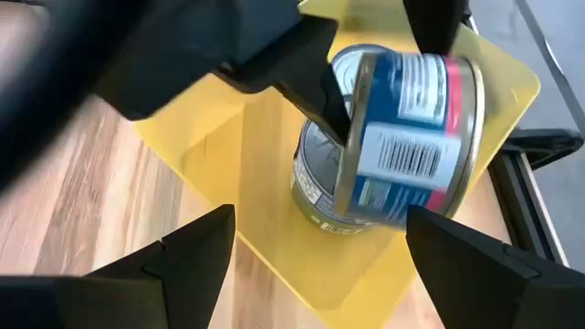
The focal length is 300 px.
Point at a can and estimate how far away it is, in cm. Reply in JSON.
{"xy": [409, 154], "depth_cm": 10.5}
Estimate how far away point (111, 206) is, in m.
0.221
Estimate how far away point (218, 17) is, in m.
0.062
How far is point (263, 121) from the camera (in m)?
0.267
